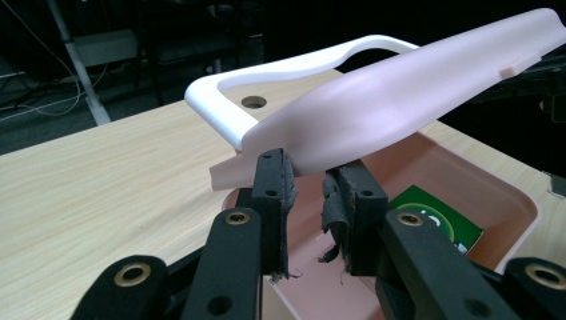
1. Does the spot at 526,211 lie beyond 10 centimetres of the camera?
Yep
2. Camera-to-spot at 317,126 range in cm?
9.3 centimetres
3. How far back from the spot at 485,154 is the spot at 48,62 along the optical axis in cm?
114.8 centimetres
